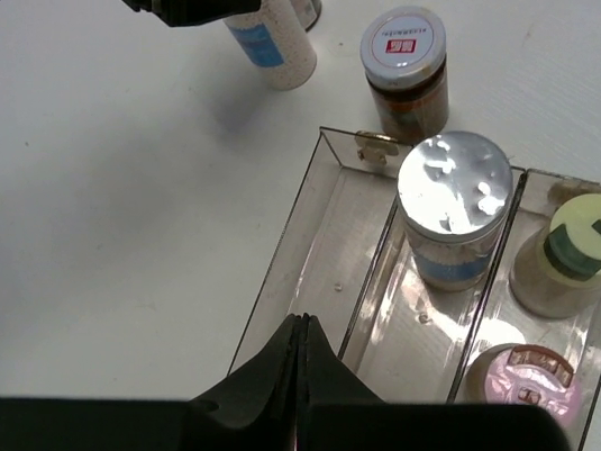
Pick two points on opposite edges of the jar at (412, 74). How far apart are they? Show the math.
True size ≈ 5.8 cm
Edges: (366, 77), (445, 73)
Apparent size = √((445 - 366)² + (77 - 73)²) = 79 px
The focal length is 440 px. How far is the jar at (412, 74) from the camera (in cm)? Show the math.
Depth = focal length · true size / apparent size = 440 · 5.8 / 79 = 32.3 cm
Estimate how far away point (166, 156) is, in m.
0.477
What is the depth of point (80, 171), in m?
0.510
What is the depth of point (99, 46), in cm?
55.0
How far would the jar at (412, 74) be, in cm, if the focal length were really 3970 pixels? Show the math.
Depth = focal length · true size / apparent size = 3970 · 5.8 / 79 = 291.5 cm
